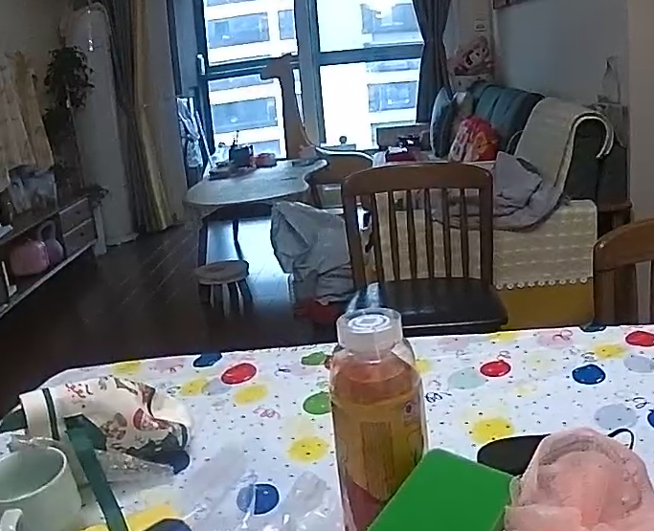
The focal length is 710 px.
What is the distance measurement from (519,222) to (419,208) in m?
0.314

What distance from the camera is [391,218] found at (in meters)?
2.198

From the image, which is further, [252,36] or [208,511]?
[252,36]

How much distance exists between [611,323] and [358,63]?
168.38 inches

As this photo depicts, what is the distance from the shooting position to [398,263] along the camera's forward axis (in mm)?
2257

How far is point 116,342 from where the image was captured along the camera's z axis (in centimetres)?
329.3

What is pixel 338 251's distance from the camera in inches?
114.49

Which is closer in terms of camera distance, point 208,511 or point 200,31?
point 208,511

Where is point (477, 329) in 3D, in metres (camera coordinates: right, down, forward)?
(0.393, 0.166, 1.843)

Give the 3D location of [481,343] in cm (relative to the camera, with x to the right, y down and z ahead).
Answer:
(19.4, 9.8, 88.4)

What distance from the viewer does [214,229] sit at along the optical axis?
13.659ft

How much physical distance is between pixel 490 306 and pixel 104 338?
210.2 cm

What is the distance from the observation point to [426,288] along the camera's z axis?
2.140 metres

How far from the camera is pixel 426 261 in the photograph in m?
2.233

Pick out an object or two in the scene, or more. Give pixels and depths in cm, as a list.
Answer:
- pink bath pouf [587, 525]: 41.6 cm
- green sponge [436, 530]: 42.5 cm
- juice bottle [378, 423]: 47.6 cm

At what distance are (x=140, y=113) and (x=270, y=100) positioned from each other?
3.214 ft

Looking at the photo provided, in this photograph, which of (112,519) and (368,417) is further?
(112,519)

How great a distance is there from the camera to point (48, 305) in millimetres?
3928
